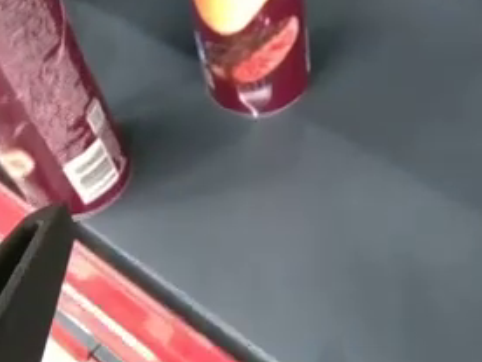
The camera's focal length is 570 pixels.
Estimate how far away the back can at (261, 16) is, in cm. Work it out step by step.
True span ≈ 5.7 cm
Opposite edges: (197, 24), (306, 11)
Span in pixels = √((306 - 197)² + (24 - 11)²) = 110 px
Depth = focal length × true span / span in pixels = 570 × 5.7 / 110 = 29.5 cm
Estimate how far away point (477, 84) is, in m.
0.339
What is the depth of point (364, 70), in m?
0.352
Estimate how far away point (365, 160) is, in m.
0.319
